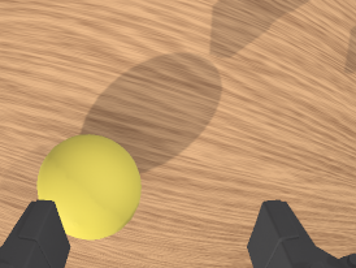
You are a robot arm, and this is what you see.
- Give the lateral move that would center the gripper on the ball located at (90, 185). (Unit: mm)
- Left by 29 mm
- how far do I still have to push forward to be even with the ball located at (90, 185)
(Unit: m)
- 0.020 m
